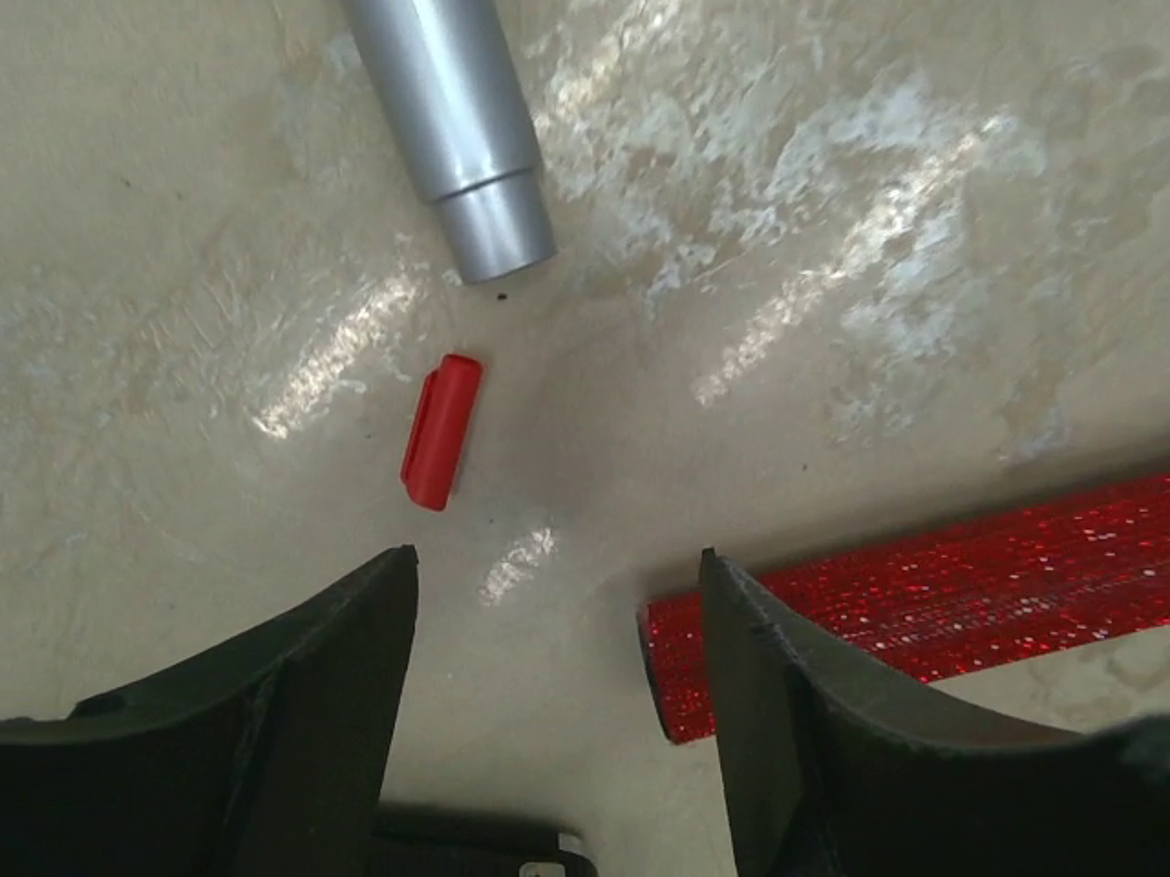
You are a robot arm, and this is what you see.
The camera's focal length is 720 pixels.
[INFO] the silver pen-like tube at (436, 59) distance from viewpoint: 145 mm
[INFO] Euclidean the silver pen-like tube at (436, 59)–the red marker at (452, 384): 75 mm
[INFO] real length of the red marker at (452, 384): 42 mm
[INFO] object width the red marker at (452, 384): 15 mm
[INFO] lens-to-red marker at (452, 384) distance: 185 mm
